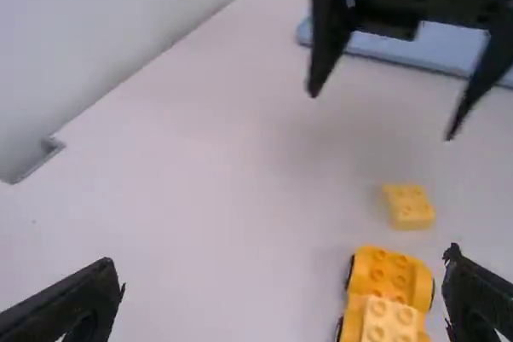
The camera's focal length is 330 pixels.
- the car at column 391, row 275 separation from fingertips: 18.0 cm
